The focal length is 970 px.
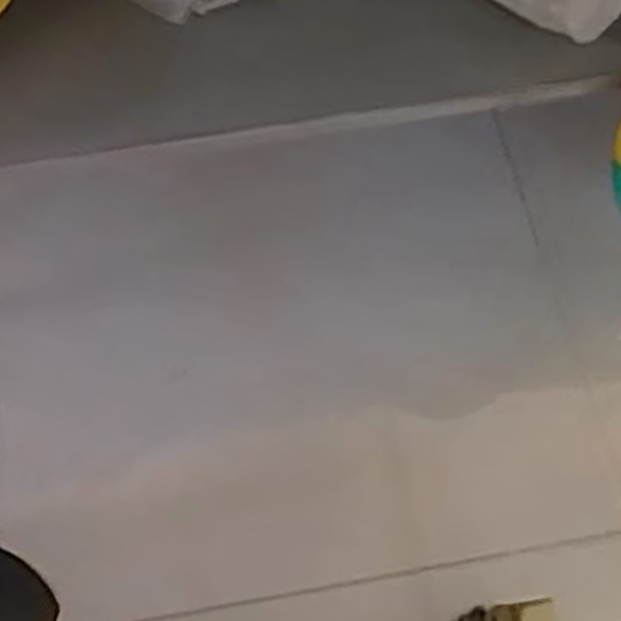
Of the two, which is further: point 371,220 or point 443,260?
point 443,260

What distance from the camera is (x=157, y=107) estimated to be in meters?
0.983

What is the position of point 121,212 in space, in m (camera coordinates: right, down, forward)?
(-0.257, -0.133, 1.298)

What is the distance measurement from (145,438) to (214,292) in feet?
0.996

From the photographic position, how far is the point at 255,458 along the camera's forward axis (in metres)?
1.604

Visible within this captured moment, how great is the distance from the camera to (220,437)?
1.593 m

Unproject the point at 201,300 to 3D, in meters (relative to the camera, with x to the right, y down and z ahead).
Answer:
(-0.161, -0.015, 1.425)

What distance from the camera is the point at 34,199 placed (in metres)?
1.281

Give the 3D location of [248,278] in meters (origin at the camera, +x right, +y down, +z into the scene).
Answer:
(-0.092, -0.047, 1.418)

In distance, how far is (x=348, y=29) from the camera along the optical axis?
3.406 ft

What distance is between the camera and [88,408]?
149.4 centimetres

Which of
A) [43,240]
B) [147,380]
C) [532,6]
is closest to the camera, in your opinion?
[532,6]

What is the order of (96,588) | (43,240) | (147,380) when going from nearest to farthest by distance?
(43,240) < (147,380) < (96,588)

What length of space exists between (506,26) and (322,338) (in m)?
0.630

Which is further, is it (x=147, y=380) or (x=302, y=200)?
(x=147, y=380)

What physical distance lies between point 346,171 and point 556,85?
321 mm

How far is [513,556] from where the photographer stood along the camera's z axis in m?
1.338

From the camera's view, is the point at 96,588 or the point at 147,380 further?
the point at 96,588

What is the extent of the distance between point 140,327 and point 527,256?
0.585 meters

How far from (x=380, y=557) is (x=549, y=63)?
3.044 feet

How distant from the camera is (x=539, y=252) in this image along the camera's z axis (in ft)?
4.906

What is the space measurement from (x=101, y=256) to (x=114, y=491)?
1.519 feet

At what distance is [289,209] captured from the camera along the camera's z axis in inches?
52.38
